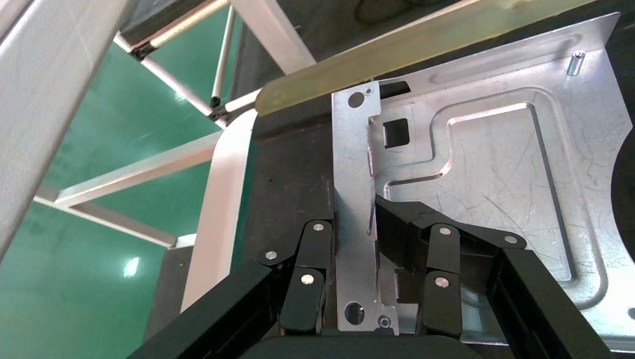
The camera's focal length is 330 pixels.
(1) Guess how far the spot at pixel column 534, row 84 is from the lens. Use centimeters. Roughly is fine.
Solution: about 17 cm
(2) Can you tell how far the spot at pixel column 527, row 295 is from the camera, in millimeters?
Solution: about 89 mm
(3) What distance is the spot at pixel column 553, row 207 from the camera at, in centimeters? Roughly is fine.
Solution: about 15 cm
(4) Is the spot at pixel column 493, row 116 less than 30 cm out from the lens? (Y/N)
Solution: Y
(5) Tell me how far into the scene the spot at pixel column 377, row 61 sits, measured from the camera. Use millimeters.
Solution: about 259 mm
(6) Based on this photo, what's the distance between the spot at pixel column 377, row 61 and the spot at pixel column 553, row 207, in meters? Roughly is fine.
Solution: about 0.17 m
